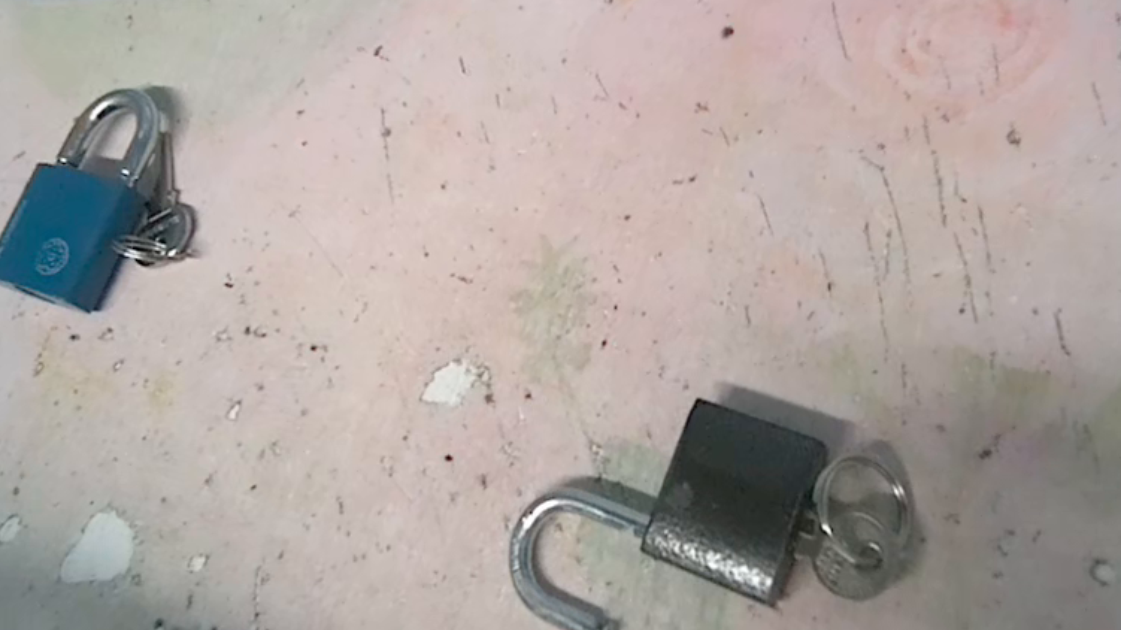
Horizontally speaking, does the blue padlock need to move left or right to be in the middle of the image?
Right.

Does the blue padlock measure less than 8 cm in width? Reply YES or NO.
YES.

